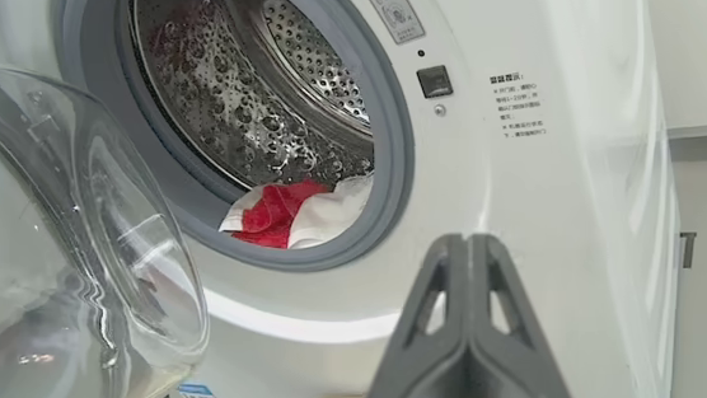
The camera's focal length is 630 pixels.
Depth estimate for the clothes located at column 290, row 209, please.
It's roughly 63.3 cm from the lens.
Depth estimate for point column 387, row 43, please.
It's roughly 43.5 cm from the lens.
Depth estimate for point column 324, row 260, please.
It's roughly 57.3 cm from the lens.
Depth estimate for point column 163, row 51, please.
It's roughly 65.5 cm from the lens.
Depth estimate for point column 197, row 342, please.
It's roughly 41.1 cm from the lens.
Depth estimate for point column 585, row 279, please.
It's roughly 45.0 cm from the lens.
